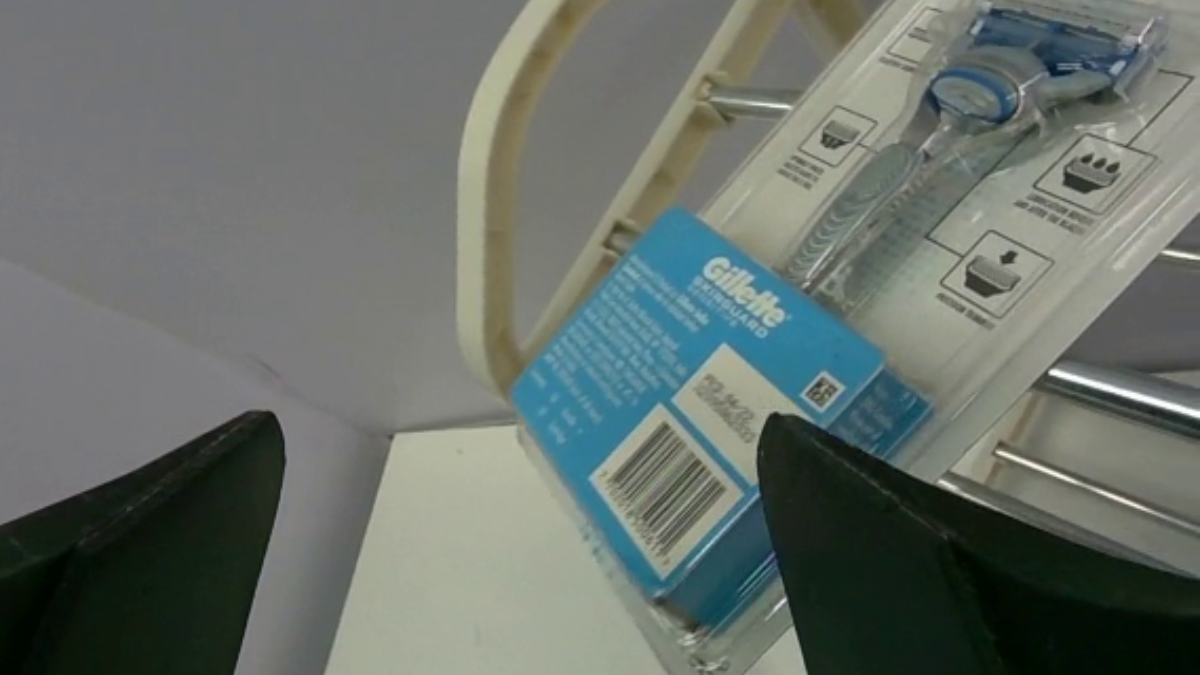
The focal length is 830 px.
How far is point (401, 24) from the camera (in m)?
0.360
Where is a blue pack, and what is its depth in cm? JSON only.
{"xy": [648, 399], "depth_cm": 19.7}
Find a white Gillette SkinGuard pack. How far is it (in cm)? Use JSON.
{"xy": [985, 167], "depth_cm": 19.0}
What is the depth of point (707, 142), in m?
0.276
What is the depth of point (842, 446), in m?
0.120
